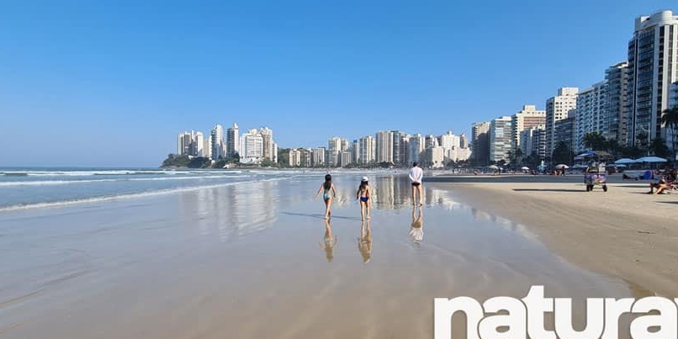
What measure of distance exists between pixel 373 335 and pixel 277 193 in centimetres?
1738

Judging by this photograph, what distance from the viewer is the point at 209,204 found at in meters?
14.9

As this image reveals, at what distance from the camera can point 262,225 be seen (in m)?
9.37

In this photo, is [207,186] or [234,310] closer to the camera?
[234,310]

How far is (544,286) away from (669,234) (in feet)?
16.4

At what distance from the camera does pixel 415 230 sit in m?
8.35

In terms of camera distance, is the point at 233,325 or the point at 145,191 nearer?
the point at 233,325

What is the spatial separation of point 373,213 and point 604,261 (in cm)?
680

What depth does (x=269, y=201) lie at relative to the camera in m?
15.8

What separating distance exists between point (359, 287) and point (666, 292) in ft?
11.6

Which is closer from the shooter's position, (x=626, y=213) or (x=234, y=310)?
(x=234, y=310)

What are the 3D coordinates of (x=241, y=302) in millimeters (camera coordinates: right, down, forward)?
(-1094, 1508, 4031)

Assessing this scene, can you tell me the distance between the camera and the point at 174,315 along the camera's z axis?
3.73m

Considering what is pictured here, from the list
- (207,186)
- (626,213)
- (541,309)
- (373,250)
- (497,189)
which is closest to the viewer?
(541,309)

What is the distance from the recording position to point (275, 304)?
3.92m

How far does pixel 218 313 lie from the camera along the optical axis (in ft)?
12.3

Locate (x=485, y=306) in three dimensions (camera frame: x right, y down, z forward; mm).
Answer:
(1597, 1489, 3771)

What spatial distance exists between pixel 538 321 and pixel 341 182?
3303 centimetres

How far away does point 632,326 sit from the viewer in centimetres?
319

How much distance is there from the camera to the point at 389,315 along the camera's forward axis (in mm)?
3557

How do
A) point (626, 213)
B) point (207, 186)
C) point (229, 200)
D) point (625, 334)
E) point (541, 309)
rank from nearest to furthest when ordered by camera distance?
point (625, 334) < point (541, 309) < point (626, 213) < point (229, 200) < point (207, 186)

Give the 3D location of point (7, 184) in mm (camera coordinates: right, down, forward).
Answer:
(-25370, 1188, 28039)

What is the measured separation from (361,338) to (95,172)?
7561 cm
